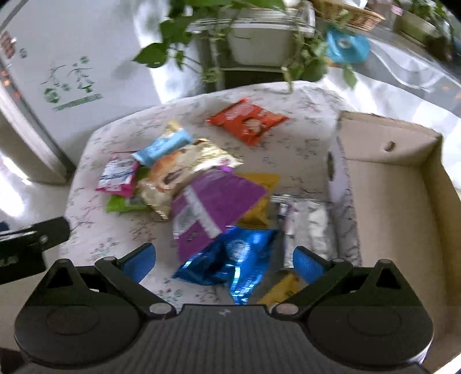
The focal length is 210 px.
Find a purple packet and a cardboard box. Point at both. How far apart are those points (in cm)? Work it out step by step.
Purple packet: at (216, 199), depth: about 18.7 cm
Cardboard box: at (394, 196), depth: about 22.5 cm
Gap in the image plane: about 23.9 cm
Depth gap = 22.5 - 18.7 = 3.8 cm
Distance = sqrt(gap in the image plane^2 + depth gap^2) = sqrt(23.9^2 + 3.8^2) = 24.2 cm
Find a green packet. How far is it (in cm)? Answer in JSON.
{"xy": [117, 203], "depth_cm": 26.8}
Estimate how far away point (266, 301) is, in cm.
18.8
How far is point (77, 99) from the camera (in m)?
0.401
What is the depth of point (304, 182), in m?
0.266
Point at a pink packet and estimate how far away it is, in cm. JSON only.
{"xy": [117, 179], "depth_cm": 26.8}
